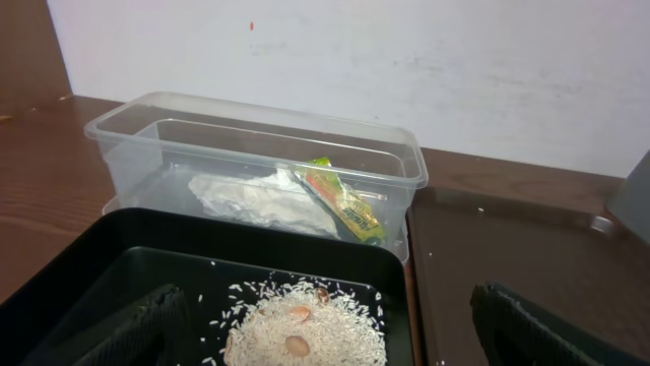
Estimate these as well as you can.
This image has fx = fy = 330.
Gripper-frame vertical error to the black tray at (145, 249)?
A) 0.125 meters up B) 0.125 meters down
B

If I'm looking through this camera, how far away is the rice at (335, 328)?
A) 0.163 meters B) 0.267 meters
B

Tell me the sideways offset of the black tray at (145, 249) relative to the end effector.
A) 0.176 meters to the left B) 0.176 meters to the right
A

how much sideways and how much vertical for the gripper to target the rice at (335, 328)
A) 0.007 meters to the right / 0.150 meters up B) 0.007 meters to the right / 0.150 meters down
B

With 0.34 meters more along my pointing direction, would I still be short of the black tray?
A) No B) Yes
A

